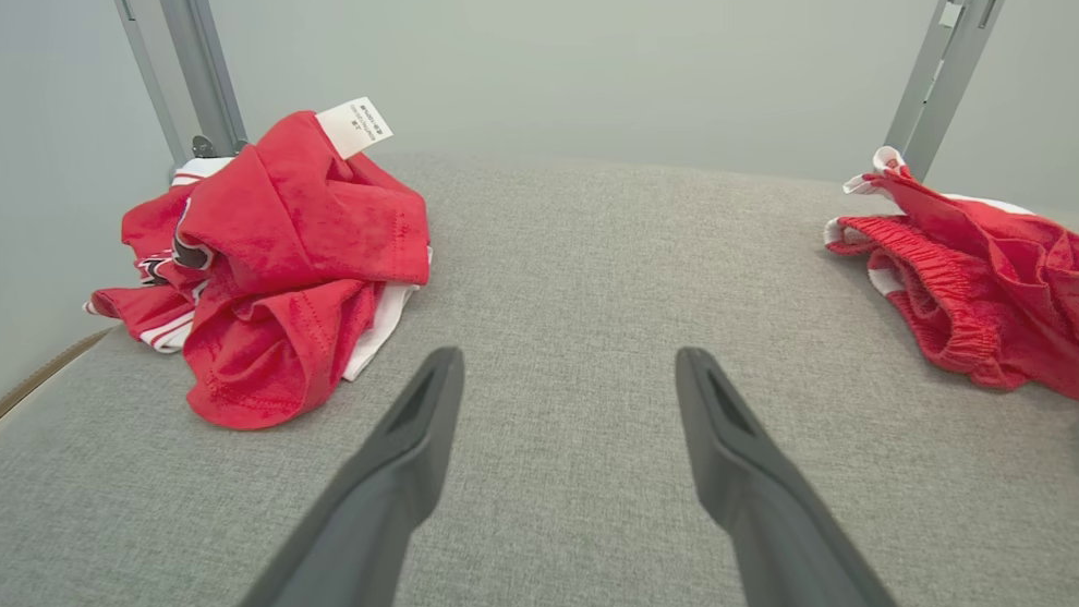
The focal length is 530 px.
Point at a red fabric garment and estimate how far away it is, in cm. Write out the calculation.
Pixel: (995, 282)
Opposite edges: (1007, 389), (1076, 234)
Apparent span = √((1076 − 1007)² + (389 − 234)²) = 170 px
Actual span ≈ 8.0 cm
Distance = focal length × actual span ÷ apparent span = 530 × 8.0 ÷ 170 = 24.9 cm
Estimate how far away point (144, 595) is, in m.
0.18
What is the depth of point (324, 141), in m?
0.27
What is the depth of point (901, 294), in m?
0.29
